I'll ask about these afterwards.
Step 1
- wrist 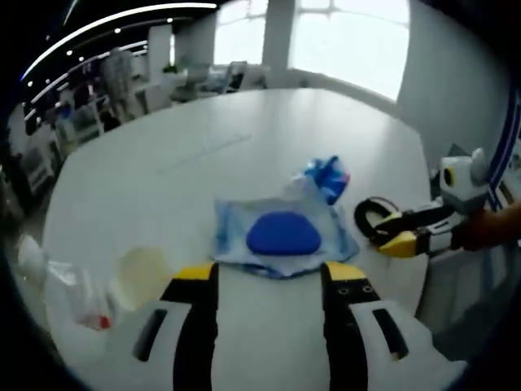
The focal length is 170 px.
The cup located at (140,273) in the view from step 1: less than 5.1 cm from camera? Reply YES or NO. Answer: NO.
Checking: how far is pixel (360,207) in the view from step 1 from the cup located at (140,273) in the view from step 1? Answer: 36.6 cm.
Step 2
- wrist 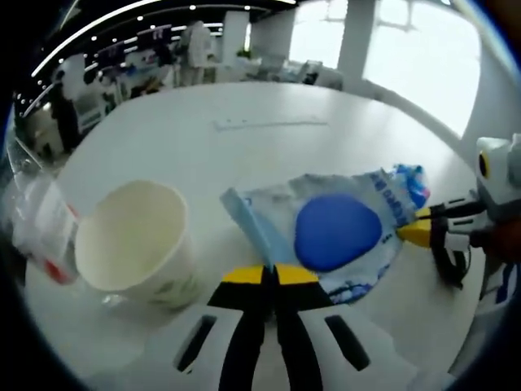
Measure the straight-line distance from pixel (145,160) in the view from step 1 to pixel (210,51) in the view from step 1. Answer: 451.1 cm.
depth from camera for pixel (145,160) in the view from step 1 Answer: 38.0 cm.
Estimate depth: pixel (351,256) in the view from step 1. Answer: 22.2 cm.
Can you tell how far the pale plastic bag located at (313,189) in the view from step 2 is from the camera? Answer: 17.3 cm.
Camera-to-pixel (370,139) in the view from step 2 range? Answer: 38.4 cm.
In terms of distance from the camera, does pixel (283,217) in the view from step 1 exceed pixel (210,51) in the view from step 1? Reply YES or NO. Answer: NO.
